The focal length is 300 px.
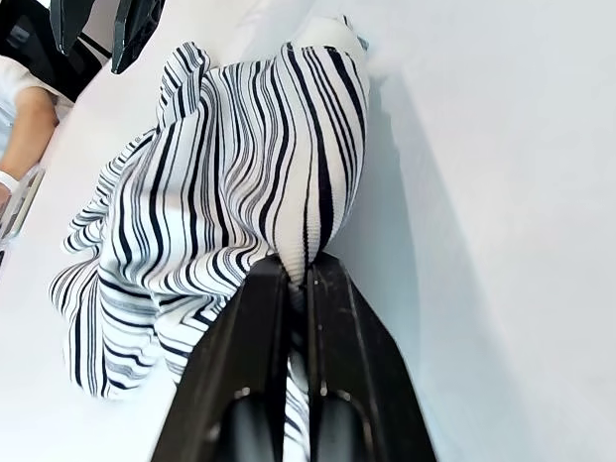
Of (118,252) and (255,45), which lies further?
(255,45)

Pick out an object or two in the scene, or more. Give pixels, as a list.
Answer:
- fabric (236, 170)

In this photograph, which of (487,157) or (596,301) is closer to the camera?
(596,301)

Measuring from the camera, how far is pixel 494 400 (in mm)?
90

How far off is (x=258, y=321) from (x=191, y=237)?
0.255 ft

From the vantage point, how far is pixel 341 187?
97mm

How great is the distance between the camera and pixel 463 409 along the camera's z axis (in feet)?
0.305

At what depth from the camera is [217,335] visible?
0.196 feet

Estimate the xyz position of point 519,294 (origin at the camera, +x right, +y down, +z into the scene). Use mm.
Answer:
(69, 21, 98)

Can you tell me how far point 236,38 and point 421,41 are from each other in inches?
8.90

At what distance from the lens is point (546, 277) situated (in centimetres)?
9.6

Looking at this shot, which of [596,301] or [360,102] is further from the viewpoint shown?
[360,102]

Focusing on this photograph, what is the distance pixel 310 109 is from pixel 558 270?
10.4cm

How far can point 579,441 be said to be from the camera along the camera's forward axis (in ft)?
0.253

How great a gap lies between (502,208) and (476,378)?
0.060 metres

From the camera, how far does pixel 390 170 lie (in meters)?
0.144

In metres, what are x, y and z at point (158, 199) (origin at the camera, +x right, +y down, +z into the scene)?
(-0.059, -0.012, 0.118)

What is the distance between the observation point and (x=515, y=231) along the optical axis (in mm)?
106
